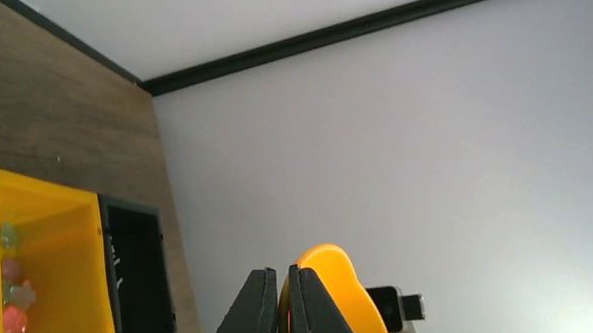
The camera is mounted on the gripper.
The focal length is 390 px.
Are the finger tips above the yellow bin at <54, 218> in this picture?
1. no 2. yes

1

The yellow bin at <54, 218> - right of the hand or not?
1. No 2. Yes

1

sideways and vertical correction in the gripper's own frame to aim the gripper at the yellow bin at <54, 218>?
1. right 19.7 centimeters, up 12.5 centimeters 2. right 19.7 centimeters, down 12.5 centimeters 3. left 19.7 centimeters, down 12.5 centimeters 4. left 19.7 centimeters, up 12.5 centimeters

3

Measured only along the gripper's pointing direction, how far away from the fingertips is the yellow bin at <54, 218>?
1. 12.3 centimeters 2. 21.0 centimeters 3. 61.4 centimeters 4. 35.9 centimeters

2

